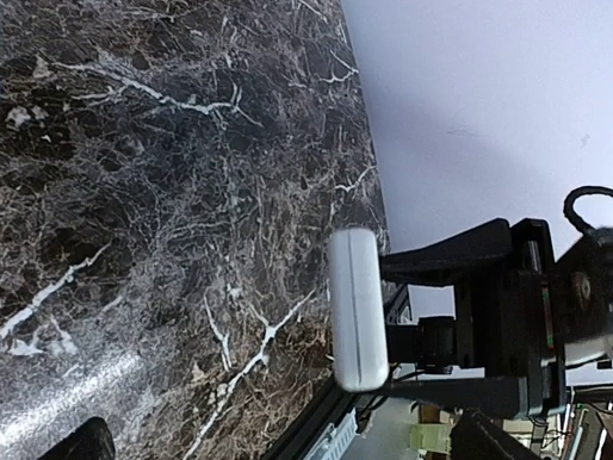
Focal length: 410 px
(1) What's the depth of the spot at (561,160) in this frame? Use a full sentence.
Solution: The spot at (561,160) has a depth from the camera of 63.8 cm.
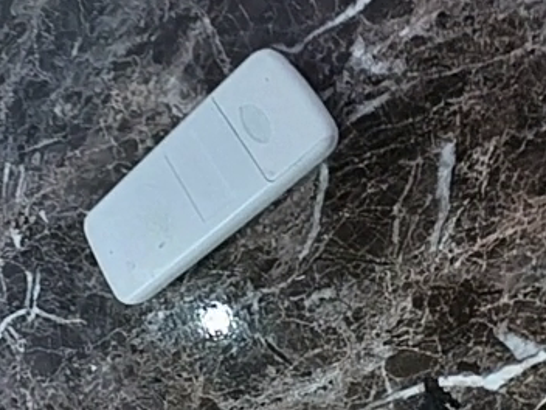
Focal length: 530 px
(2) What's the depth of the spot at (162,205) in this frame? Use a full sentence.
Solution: The spot at (162,205) has a depth from the camera of 23.8 cm.
